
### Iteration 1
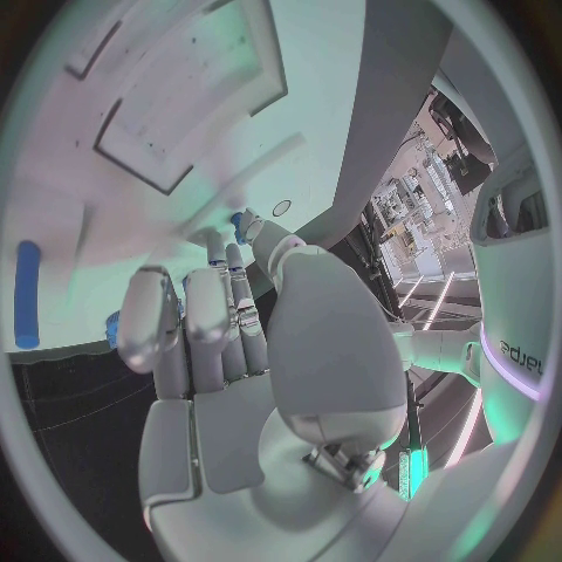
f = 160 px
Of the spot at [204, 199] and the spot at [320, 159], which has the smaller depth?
The spot at [204, 199].
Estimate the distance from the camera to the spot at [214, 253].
123 mm.
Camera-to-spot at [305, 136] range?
97 mm.
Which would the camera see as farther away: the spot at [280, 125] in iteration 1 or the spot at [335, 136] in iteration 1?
The spot at [335, 136] in iteration 1.

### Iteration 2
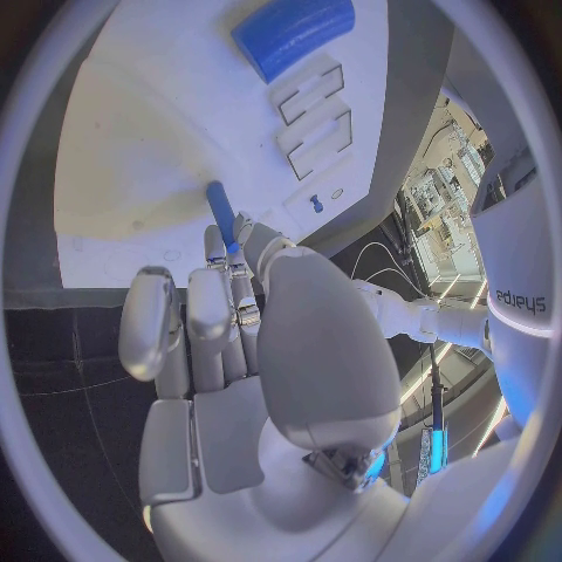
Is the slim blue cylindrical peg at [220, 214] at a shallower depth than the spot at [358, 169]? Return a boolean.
True
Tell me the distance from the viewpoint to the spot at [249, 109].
91 mm.
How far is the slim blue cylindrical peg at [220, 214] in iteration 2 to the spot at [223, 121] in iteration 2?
59 mm.
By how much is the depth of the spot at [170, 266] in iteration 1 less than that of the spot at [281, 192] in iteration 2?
54 mm.
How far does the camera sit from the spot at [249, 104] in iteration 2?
88 mm.
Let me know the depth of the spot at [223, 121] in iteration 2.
90 mm.
